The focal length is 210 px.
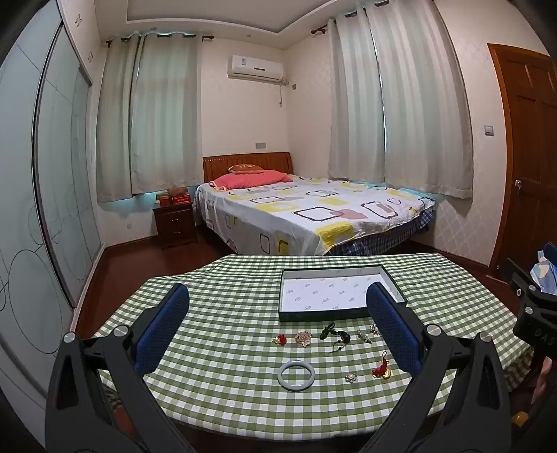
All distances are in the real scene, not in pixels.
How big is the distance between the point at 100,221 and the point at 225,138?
6.419ft

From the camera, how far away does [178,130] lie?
2.20 metres

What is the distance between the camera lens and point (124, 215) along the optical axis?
6.915ft

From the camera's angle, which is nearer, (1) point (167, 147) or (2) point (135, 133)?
(2) point (135, 133)

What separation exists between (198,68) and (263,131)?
133.9 centimetres

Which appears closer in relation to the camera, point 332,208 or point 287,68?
point 332,208

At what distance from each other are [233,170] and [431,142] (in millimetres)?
2208

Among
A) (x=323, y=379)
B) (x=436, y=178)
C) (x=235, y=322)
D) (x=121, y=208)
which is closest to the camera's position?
(x=323, y=379)

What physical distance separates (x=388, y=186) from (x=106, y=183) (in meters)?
3.06

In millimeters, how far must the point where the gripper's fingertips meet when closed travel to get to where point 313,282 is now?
538

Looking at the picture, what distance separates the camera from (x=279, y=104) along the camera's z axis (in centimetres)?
298.1

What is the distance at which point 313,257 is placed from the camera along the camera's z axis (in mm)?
844

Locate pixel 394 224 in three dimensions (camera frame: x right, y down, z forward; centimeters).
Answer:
(72.7, -0.2, 120.6)

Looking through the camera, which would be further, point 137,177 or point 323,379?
point 137,177

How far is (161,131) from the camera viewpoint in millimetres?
2075

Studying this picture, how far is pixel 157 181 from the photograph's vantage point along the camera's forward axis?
217.3 centimetres

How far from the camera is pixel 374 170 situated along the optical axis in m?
1.97

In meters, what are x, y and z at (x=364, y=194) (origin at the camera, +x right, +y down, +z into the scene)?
(0.707, -0.249, 1.659)

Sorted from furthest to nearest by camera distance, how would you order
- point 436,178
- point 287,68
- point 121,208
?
1. point 287,68
2. point 121,208
3. point 436,178

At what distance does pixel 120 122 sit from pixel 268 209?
83.13 inches

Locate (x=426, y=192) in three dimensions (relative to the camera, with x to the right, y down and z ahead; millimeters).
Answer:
(1306, -285, 1552)

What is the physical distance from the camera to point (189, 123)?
88.12 inches

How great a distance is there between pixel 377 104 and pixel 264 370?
229.3 cm

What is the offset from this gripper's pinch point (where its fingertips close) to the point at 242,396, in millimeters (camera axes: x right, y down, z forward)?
(-62, 262, 151)

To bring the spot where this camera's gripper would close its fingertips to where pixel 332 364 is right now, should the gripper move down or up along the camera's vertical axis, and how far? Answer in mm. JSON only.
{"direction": "down", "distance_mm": 236}

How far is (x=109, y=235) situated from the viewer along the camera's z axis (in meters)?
2.03

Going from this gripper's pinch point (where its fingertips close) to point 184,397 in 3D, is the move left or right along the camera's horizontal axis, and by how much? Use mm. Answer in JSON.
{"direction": "left", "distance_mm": 169}
